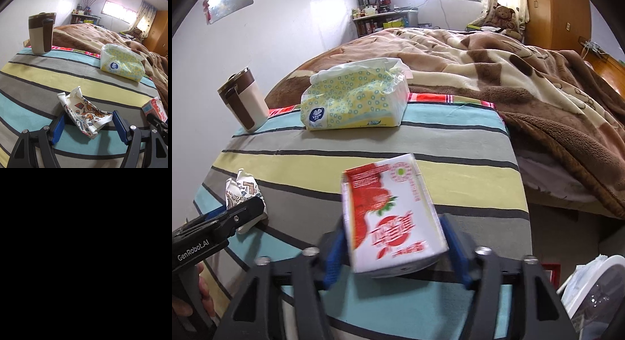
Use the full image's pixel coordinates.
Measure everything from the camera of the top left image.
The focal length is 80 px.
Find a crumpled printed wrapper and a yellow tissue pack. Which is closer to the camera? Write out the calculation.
Crumpled printed wrapper: pixel (86, 112), depth ≈ 11.1 cm
Yellow tissue pack: pixel (122, 64), depth ≈ 19.6 cm
Comparison: 11.1 < 19.6
Closer: crumpled printed wrapper
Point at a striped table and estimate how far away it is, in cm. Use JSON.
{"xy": [39, 77], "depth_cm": 14.6}
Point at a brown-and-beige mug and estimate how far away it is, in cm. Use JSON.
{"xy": [41, 33], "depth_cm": 12.6}
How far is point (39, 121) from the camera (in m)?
0.098
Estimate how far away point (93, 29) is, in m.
0.788
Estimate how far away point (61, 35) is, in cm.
34.8
